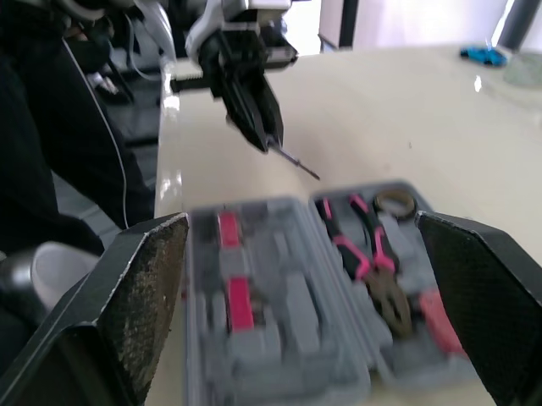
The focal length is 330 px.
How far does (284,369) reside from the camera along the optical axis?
22.5cm

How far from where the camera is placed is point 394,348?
231 mm

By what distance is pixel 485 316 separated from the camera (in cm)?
6.9

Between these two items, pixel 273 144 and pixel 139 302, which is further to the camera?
pixel 273 144

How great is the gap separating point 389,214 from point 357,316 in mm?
122

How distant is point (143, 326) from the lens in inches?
2.64

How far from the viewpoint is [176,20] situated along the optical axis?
0.942 ft

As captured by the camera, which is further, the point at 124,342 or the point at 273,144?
the point at 273,144

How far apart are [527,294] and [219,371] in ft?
0.676

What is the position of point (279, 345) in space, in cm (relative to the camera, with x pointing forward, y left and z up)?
(23.1, -0.5, -10.0)

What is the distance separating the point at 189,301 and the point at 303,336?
0.295 ft

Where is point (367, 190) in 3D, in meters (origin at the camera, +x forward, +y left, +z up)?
(0.347, -0.100, 0.013)

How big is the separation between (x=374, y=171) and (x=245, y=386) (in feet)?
0.963

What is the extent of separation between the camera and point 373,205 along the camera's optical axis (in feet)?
1.103

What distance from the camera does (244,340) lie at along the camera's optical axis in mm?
232

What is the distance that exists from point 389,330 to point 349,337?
0.033 metres

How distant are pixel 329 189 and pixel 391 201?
74 millimetres

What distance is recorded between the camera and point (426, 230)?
95 mm

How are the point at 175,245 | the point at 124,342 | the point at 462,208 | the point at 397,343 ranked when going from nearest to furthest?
the point at 124,342 → the point at 175,245 → the point at 397,343 → the point at 462,208

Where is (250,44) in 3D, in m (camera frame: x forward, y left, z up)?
(0.262, 0.017, 0.126)

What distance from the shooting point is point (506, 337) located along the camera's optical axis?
0.064m

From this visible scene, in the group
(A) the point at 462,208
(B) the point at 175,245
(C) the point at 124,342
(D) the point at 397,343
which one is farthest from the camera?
(A) the point at 462,208

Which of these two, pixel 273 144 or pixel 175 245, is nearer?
pixel 175 245
